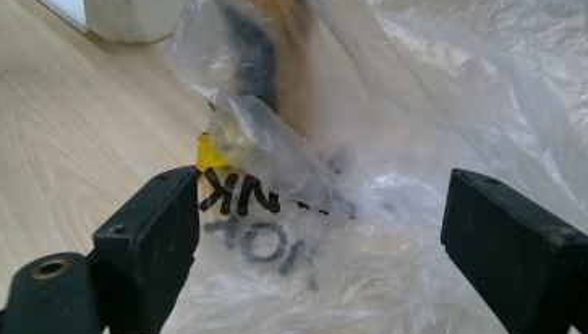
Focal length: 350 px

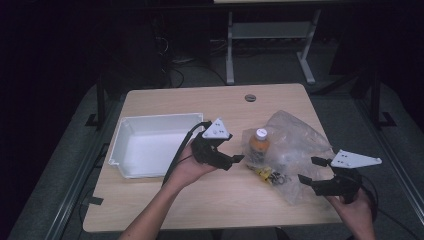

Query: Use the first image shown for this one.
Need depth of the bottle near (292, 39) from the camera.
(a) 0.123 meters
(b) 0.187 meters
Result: b
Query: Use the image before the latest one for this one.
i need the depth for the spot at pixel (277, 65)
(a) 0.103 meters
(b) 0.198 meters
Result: b
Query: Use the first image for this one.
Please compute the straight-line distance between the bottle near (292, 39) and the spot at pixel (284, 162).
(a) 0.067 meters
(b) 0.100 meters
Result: a
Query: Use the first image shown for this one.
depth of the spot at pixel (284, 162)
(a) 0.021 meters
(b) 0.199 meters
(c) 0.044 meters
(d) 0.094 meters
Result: b
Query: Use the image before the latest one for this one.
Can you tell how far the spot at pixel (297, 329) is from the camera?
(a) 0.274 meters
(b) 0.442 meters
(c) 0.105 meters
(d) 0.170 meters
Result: d
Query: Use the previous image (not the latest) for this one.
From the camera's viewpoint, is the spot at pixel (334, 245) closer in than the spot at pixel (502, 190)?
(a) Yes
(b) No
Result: b
